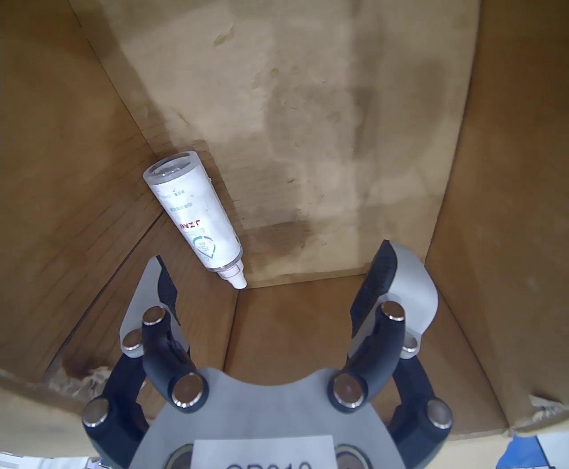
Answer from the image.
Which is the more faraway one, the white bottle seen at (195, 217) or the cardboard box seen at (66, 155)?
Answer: the white bottle
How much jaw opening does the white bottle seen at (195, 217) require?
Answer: ~3.8 cm
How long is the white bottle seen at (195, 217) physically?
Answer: ~13.7 cm
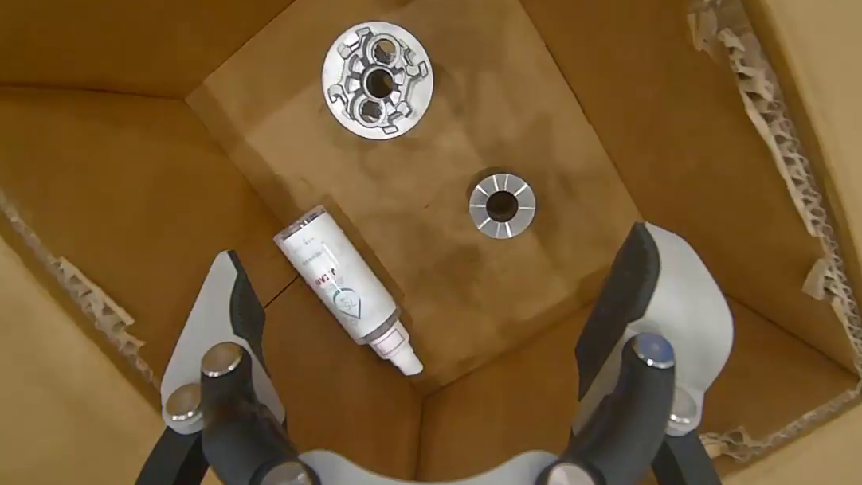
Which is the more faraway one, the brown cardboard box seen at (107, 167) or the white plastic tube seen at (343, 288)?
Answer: the white plastic tube
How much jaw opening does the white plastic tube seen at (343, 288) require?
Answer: ~3.7 cm
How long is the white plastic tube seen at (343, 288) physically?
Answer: ~13.8 cm
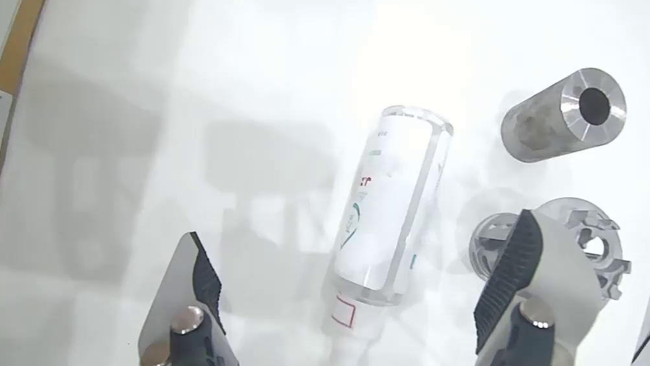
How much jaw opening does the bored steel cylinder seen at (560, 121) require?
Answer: ~3.5 cm
